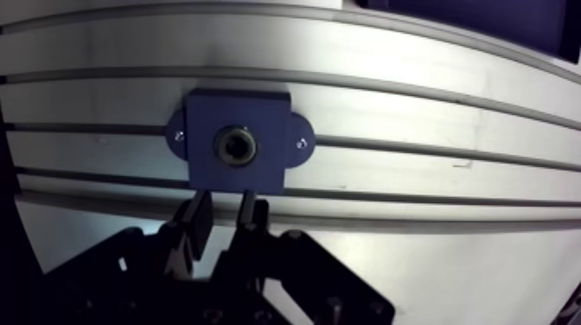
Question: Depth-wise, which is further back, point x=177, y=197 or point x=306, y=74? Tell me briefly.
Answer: Probably point x=177, y=197.

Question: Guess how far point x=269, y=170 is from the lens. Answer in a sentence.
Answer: It's 9.9 in away.

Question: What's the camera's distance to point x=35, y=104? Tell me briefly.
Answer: About 9.5 in from the camera.

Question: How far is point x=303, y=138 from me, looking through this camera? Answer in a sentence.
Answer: That's 10.0 in.

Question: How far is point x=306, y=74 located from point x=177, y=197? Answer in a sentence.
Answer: It's about 6.2 in.

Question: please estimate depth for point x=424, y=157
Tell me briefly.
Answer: Close to 10.8 in.

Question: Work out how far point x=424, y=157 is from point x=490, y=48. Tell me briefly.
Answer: Best guess: 4.6 in.

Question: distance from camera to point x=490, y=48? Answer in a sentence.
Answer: It's about 9.1 in away.

